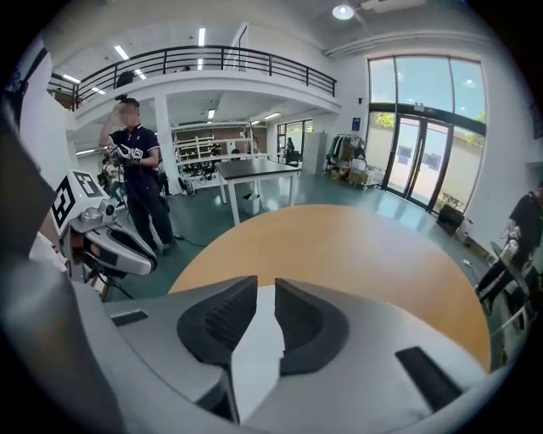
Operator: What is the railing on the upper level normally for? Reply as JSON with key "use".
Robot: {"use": "keeping people from falling off the edge"}
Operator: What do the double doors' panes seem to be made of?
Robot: They seem to be made of clear glass.
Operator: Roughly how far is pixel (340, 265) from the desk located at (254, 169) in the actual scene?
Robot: around 124 cm
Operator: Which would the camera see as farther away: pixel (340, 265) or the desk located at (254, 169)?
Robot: the desk located at (254, 169)
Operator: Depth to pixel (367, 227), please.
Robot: around 43 cm
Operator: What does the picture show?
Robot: A fisheye view from a gripper shows a round wooden-coloured table in a bright, high-ceilinged room with people standing on either side.
